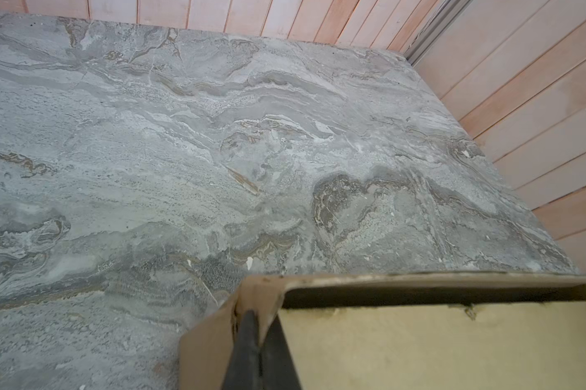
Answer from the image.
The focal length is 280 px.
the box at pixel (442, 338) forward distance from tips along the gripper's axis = 0.6 inches
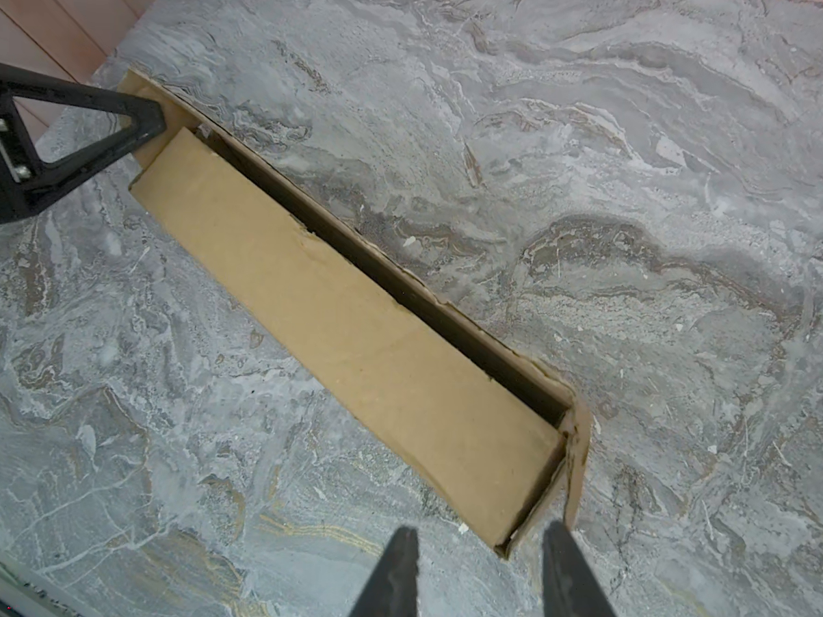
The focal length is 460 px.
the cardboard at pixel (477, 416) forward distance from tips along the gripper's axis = 3.2 inches
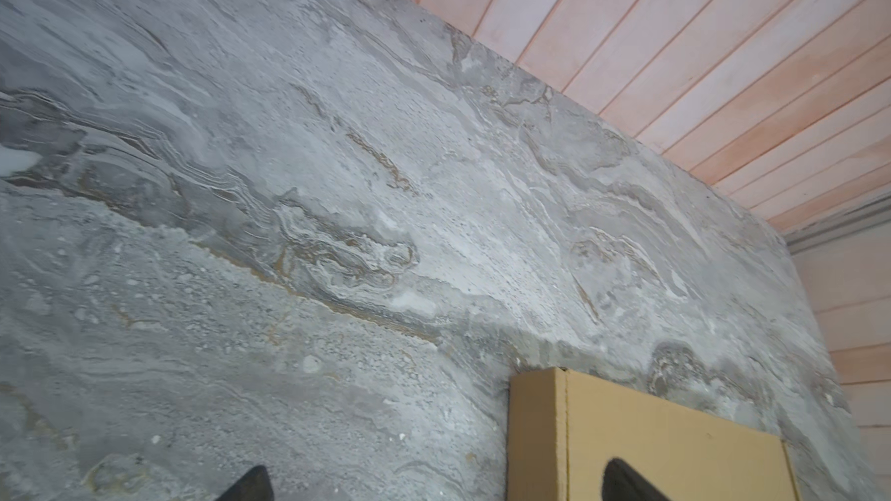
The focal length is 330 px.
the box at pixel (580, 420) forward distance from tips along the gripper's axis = 3.7 inches
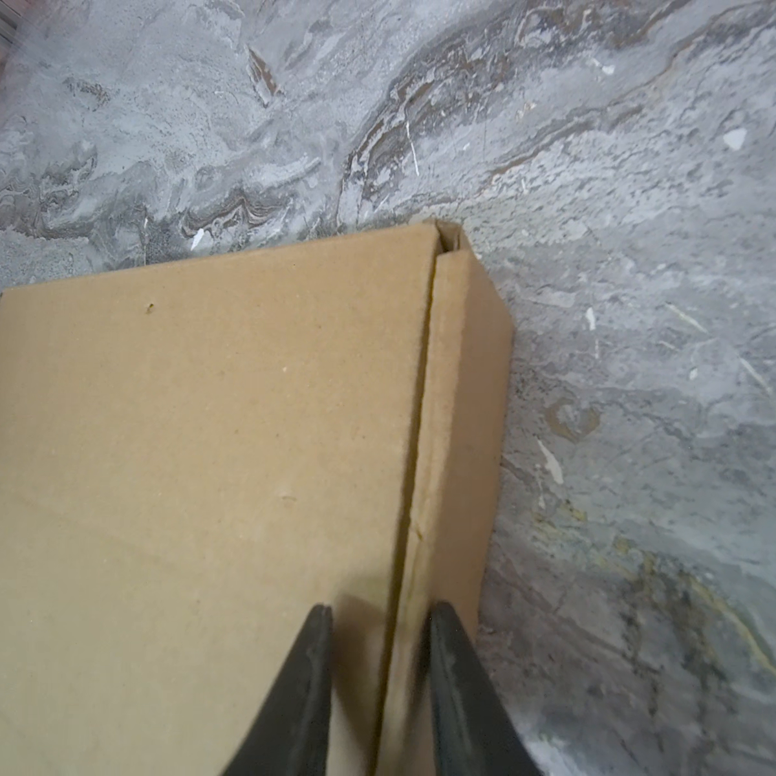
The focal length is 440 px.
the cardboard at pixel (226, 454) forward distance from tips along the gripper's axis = 1.7 inches
